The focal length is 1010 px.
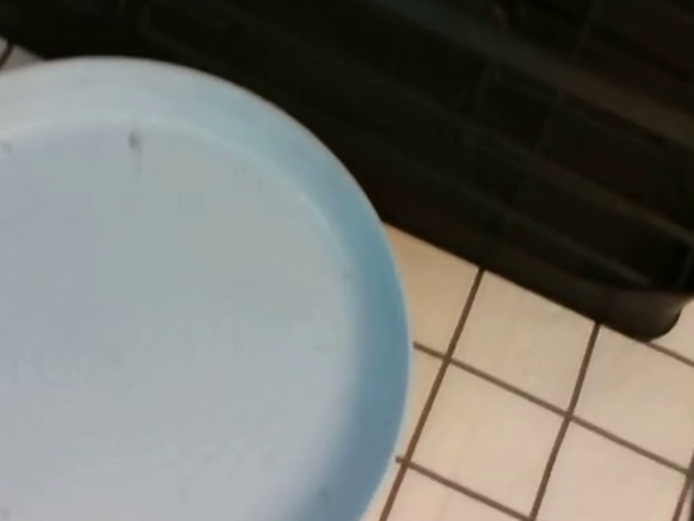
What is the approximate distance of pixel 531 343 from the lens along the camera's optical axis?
1.307 ft

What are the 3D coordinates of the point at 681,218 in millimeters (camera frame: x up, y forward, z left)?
(17, 406, -133)

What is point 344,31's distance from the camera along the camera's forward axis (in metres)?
0.410

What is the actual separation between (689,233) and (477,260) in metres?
0.082

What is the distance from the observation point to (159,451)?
0.346 metres

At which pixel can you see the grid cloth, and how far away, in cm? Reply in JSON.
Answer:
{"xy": [502, 388], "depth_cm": 39.0}

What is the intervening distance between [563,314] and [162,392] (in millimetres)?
160

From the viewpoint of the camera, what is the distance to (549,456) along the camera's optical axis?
1.266 feet

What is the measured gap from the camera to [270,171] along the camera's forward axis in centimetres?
37.1

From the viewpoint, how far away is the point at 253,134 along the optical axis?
36.8 cm

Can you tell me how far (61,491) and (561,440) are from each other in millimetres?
182

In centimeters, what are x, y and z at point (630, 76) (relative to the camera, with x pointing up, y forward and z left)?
(7.8, 42.9, -12.0)

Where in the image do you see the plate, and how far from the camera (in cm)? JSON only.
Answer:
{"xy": [98, 339], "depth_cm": 35.3}

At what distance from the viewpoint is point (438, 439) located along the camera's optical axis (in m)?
0.380

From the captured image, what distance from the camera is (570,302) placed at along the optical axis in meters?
0.403

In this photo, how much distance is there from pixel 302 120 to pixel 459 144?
0.063 m
